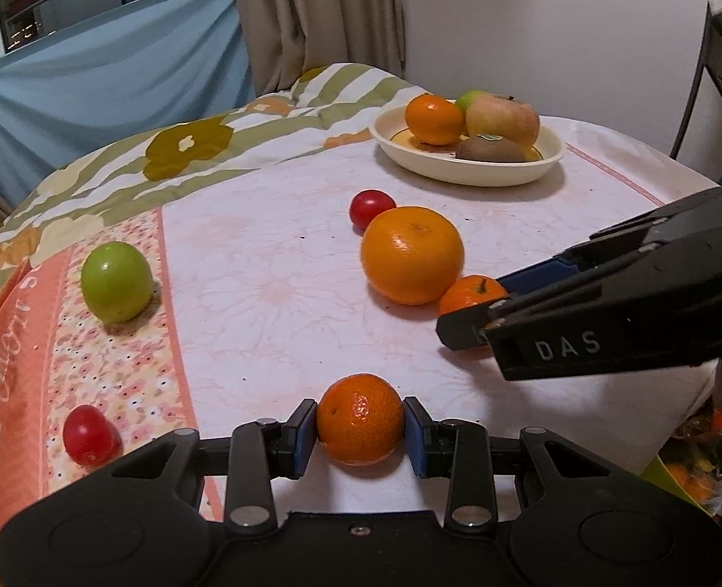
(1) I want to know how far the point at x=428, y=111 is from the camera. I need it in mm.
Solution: Around 338 millimetres.
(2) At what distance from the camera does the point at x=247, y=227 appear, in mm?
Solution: 291 millimetres from the camera.
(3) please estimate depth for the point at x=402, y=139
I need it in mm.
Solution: Around 384 millimetres.
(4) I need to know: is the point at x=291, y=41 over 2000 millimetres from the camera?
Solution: no
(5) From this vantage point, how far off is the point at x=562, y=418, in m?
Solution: I'd estimate 0.157 metres.
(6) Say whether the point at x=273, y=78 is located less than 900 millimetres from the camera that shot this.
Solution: no
